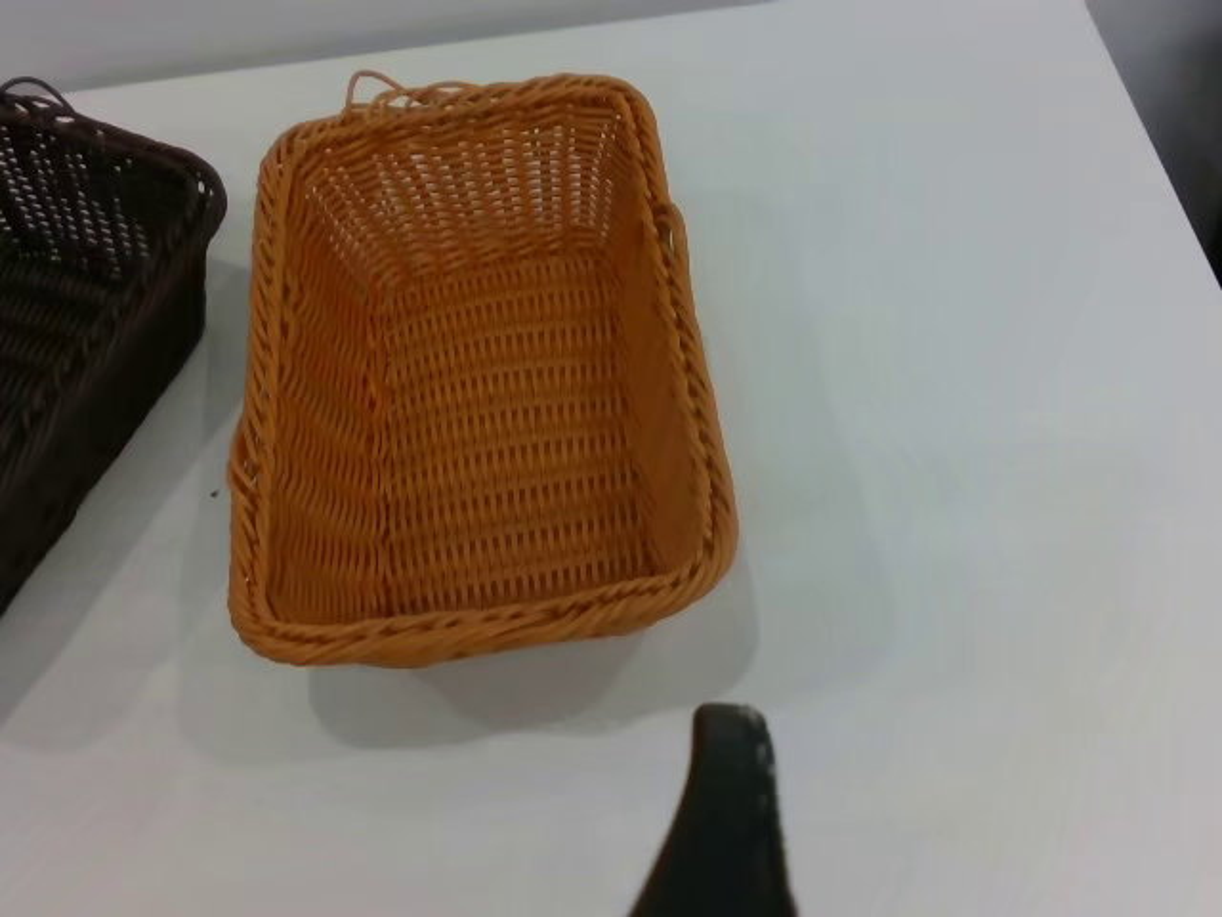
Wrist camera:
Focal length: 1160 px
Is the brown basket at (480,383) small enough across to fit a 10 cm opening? no
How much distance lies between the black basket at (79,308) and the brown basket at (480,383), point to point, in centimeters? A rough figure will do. 24 cm
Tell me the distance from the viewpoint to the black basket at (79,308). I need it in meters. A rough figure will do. 0.65 m
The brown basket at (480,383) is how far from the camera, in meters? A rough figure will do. 0.59 m
